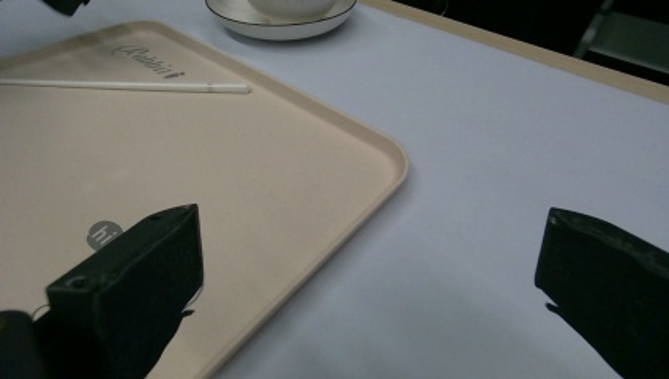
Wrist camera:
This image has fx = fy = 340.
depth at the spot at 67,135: 27 centimeters.
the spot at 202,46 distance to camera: 36 centimeters.
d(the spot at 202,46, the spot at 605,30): 164 centimeters.
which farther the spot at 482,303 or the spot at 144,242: The spot at 482,303.
